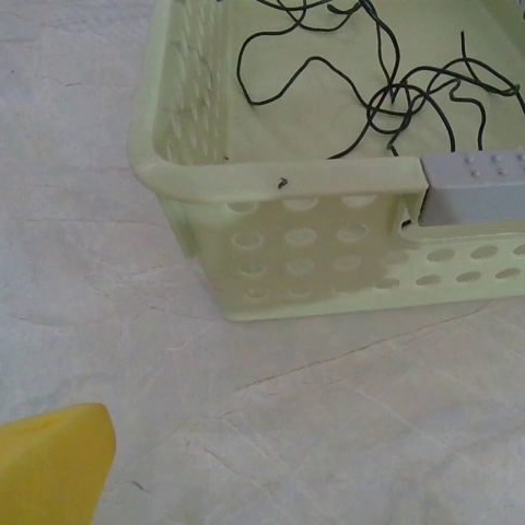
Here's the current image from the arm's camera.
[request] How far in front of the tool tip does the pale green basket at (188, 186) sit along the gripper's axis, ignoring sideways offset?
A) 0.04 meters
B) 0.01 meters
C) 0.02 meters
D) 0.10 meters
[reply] C)
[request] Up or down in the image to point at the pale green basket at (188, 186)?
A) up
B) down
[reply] A)
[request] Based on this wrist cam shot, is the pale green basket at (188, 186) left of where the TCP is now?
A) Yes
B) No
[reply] A)
